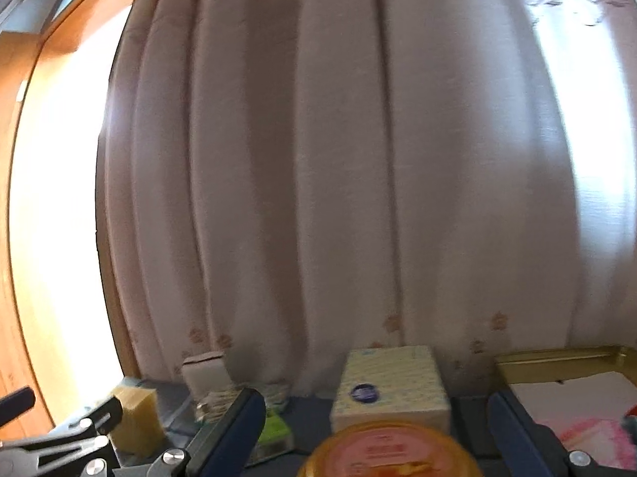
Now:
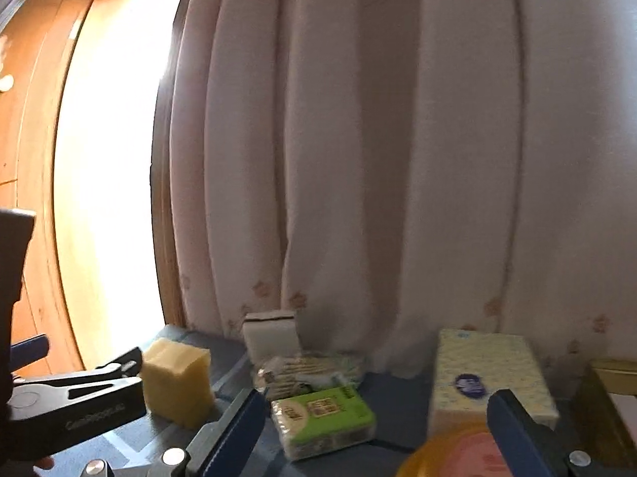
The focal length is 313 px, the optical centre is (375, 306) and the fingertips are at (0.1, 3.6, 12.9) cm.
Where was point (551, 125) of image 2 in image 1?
[418, 150]
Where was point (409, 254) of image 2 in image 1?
[308, 289]
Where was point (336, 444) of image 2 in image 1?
[261, 456]
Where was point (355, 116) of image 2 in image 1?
[248, 174]
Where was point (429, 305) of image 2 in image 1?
[335, 330]
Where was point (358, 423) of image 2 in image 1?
[275, 436]
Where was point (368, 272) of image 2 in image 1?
[277, 309]
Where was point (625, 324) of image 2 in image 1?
[525, 317]
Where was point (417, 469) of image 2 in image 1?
[309, 466]
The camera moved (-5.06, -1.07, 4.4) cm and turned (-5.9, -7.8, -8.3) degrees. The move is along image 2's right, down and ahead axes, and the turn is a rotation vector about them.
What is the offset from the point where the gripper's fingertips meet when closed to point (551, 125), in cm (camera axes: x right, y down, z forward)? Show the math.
Same point in image 1: (418, 150)
Lens distortion: too large to triangulate
Depth ~ 20.1 cm
Right of the camera ~ 15.0 cm
Down from the camera ~ -15.4 cm
Offset = (right, down, depth) - fingertips = (15.0, -15.4, 20.1) - (0.1, 3.6, 12.9) = (14.9, -19.0, 7.2) cm
Would the fingertips close on that exact spot? no
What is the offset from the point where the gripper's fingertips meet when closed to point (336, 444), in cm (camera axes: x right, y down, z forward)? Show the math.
Same point in image 1: (261, 456)
Lens distortion: too large to triangulate
Depth ~ 20.7 cm
Right of the camera ~ -2.8 cm
Down from the camera ~ 9.9 cm
Offset = (right, down, depth) - fingertips = (-2.8, 9.9, 20.7) - (0.1, 3.6, 12.9) = (-2.9, 6.3, 7.8) cm
Would the fingertips close on that exact spot? no
